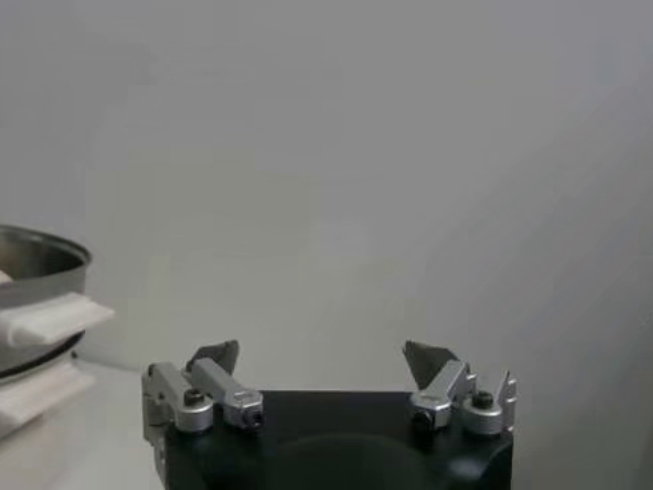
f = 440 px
Q: Please tell me the depth of the spot at pixel (212, 112) as seen from the camera.
A) 619 millimeters B) 1080 millimeters
A: A) 619 millimeters
Q: Quick one: depth of the spot at pixel (633, 426)?
A) 409 millimeters B) 610 millimeters C) 909 millimeters
A: B) 610 millimeters
Q: Depth estimate for the spot at pixel (258, 185), please.
A) 622 millimeters B) 170 millimeters C) 1189 millimeters D) 325 millimeters
A: A) 622 millimeters
Q: What's the distance to the spot at pixel (36, 153) from the camera position?
A) 320 millimeters B) 656 millimeters
A: B) 656 millimeters
Q: How far from the camera would you say the spot at pixel (418, 215) is?
A) 1034 millimeters B) 602 millimeters C) 205 millimeters D) 351 millimeters
A: B) 602 millimeters
